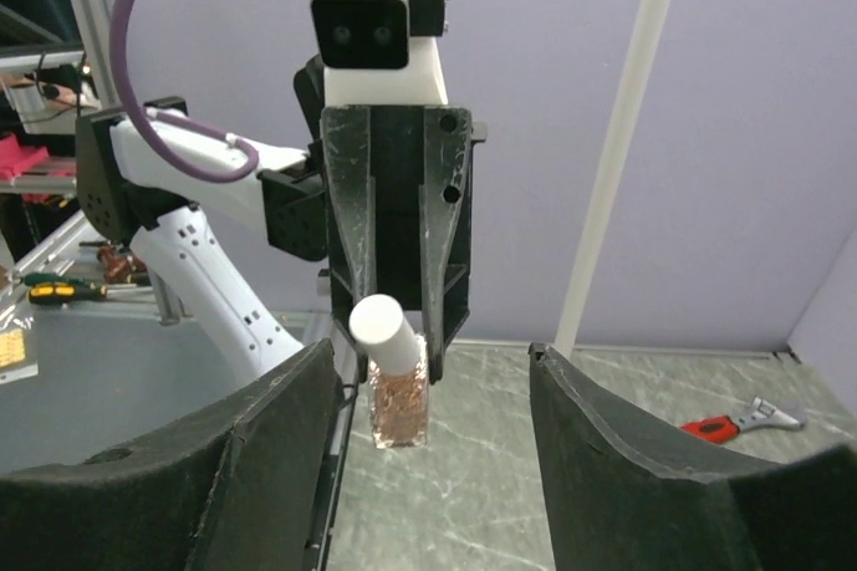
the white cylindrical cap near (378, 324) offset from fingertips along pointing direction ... 0.009 m
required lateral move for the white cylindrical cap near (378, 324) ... Left
